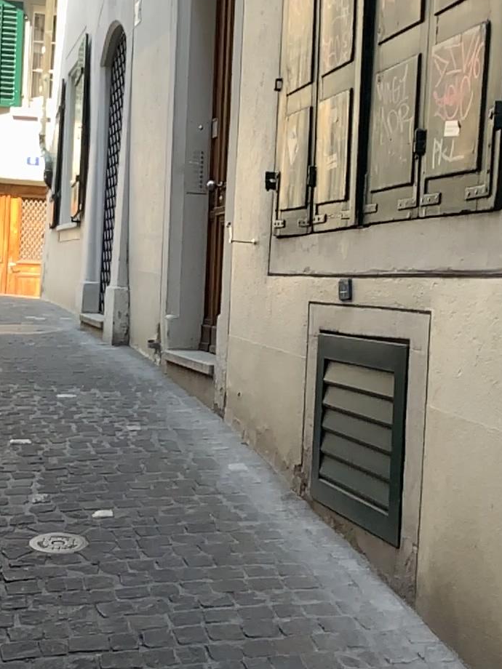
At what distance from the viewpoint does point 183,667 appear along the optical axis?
302cm

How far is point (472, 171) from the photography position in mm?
3128

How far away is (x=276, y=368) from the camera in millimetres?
4913

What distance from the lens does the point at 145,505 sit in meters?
4.30

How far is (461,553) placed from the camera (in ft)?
10.3

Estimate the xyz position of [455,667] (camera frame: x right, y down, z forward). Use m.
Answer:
(0.53, 0.87, 3.07)

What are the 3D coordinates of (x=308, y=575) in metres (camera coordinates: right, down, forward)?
(0.18, 0.75, 3.68)

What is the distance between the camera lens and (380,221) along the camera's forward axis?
3834 mm

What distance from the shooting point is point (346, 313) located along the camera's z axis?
4091 millimetres

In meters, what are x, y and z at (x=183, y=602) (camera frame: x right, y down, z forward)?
(-0.20, 0.78, 3.43)

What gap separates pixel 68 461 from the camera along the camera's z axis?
4812 mm

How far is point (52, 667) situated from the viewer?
2992 mm
